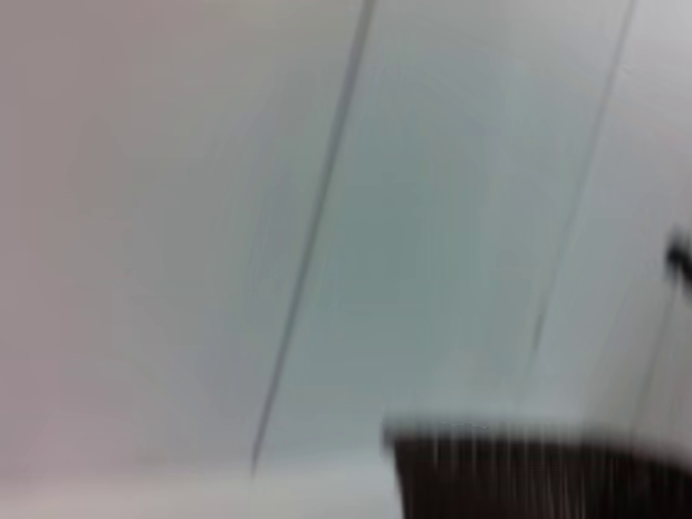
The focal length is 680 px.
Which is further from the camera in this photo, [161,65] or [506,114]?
[506,114]

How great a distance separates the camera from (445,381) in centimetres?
72.3

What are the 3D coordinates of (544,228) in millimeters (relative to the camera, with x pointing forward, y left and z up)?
(741, -214, 34)

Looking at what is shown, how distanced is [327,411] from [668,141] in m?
0.528

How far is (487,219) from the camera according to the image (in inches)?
26.99

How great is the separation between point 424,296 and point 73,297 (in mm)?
330

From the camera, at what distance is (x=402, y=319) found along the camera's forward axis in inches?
25.96

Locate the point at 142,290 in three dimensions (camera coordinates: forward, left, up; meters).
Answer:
(0.500, 0.150, -0.023)

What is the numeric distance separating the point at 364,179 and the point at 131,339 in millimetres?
231

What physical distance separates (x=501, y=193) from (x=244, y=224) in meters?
0.284

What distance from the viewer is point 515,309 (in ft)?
2.470

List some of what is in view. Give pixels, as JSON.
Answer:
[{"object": "basket", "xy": [547, 484]}]

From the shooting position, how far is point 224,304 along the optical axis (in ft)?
1.781

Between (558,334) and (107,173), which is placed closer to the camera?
(107,173)

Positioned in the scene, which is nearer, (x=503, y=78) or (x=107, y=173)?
(x=107, y=173)

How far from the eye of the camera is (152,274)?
1.642 feet

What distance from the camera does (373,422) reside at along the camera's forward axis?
2.225 ft

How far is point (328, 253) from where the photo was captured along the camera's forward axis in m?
0.586
